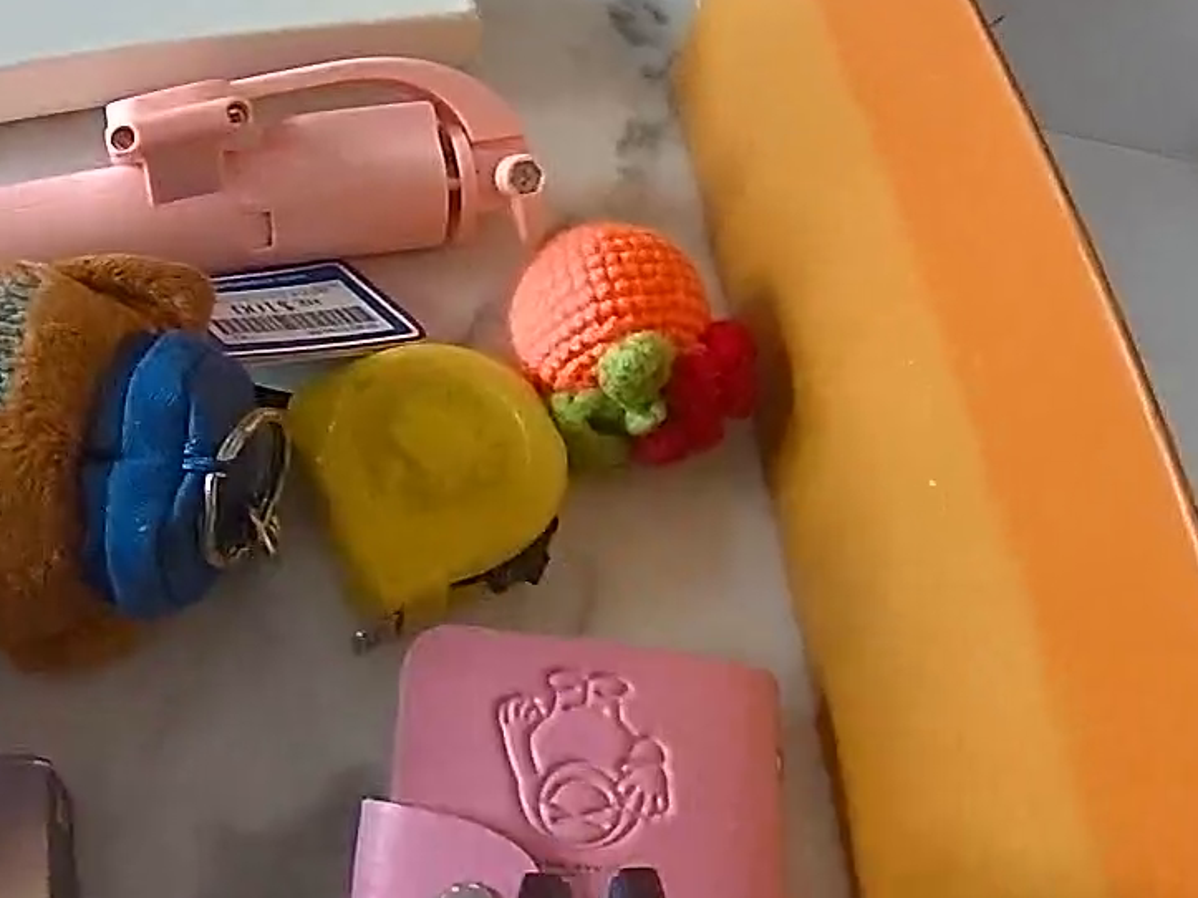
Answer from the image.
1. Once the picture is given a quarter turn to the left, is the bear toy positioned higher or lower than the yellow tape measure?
lower
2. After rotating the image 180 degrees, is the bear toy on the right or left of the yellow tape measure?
right
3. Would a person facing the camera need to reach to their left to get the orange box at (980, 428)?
yes
